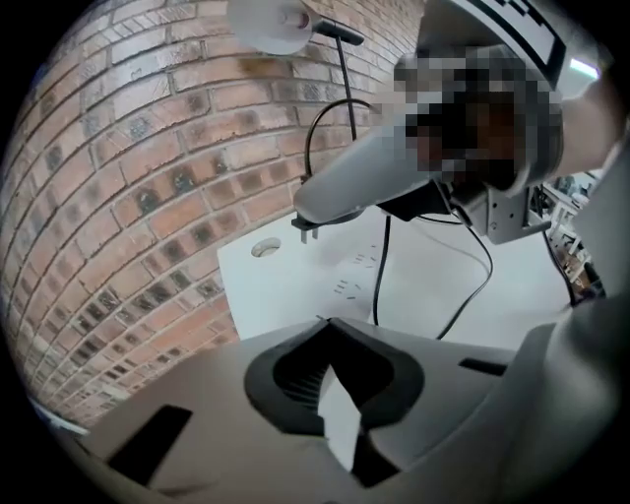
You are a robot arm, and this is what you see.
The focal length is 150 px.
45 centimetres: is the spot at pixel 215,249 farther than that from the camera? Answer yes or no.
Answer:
No.
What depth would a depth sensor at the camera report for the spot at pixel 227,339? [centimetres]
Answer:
About 37.8 centimetres.
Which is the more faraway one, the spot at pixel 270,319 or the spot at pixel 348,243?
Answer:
The spot at pixel 348,243.
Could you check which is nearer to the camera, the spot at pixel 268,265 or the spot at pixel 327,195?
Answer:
The spot at pixel 327,195.
